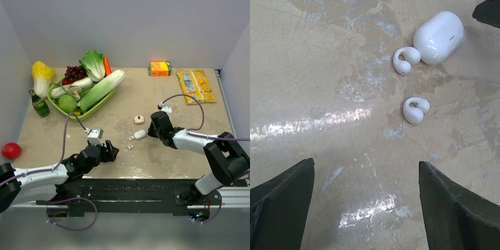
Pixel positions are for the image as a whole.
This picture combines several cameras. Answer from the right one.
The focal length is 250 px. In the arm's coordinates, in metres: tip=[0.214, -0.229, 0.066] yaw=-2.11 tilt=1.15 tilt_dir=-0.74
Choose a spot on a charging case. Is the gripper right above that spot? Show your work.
Charging case: pixel (438, 37)
Spot straight below the gripper: (338, 174)
Error right in the image ~ 0.083 m
Error up in the image ~ 0.129 m
Image right, in the arm's axes = (cos(yaw), sin(yaw)) = (cos(-2.11), sin(-2.11)) = (-0.513, -0.858)
Image up, in the arm's axes = (-sin(yaw), cos(yaw)) = (0.858, -0.513)
Move = error right * image right + error up * image up = 0.083 * (-0.513, -0.858) + 0.129 * (0.858, -0.513) = (0.068, -0.137) m
Goal = tip + move = (0.214, -0.229) + (0.068, -0.137) = (0.282, -0.366) m
Length of the move = sqrt(0.068**2 + (-0.137)**2) = 0.153 m
Lined up (within 0.02 m)? 0.153 >= 0.02, so no
